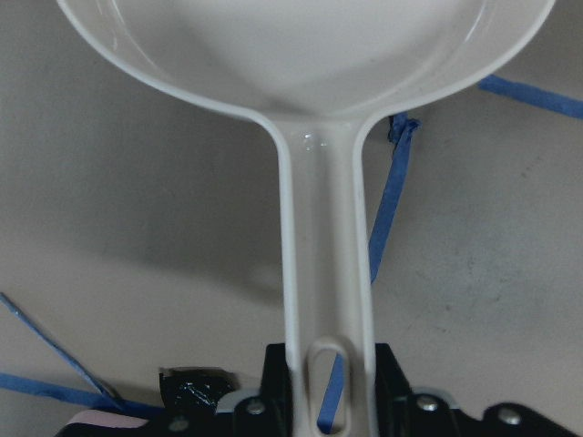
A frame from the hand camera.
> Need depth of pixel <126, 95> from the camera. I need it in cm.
23.2
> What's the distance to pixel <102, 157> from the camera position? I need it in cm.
23.6
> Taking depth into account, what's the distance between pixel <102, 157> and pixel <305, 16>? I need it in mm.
133
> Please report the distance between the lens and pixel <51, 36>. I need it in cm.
22.6
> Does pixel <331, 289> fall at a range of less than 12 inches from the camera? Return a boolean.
true
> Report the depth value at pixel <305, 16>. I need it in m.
0.208
